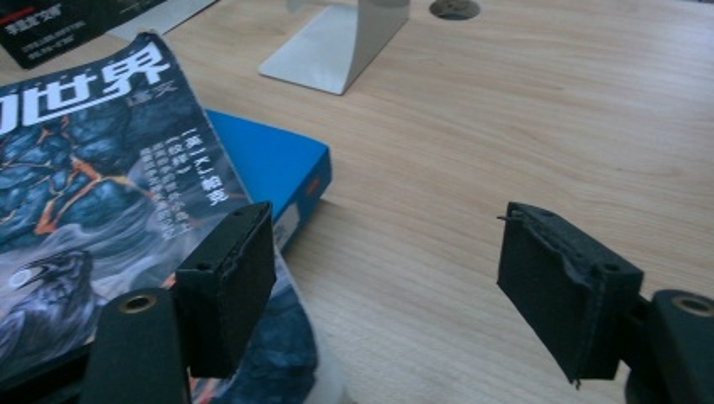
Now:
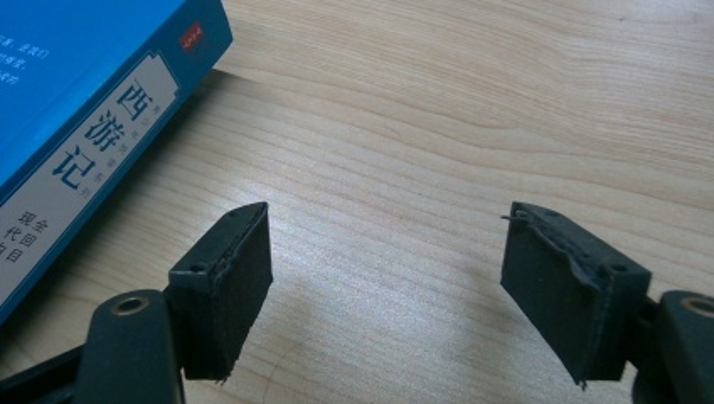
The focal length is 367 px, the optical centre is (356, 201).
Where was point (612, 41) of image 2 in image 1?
[612, 187]
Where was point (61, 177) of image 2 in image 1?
hidden
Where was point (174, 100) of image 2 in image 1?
[296, 227]
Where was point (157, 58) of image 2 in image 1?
[294, 205]
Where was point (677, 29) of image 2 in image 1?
[661, 180]
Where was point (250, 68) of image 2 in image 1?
[337, 195]
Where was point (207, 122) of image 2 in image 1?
[308, 238]
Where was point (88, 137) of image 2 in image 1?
hidden
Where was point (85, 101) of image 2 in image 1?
hidden
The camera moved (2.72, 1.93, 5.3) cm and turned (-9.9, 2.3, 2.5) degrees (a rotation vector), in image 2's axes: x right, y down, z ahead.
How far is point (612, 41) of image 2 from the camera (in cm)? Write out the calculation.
In image 1: (612, 187)
Lens distortion: small
Corrected for the turn = (612, 187) rotated by (9.9, -2.3, -2.5) degrees = (594, 113)
Disparity in y = 113 − 41 = 72 px
Pixels from centre = 113 − 201 = -88 px
Depth = (focal length × move down − pixels from centre × move ahead) / disparity = (367 × 1.93 − (-88) × 5.3) / 72 = (708.31 − (-466.4)) / 72 = 1174.71 / 72 = 16.3 cm
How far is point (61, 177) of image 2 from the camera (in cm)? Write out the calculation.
In image 1: hidden, so can't triangulate
Depth by eye ≈ 10.1 cm
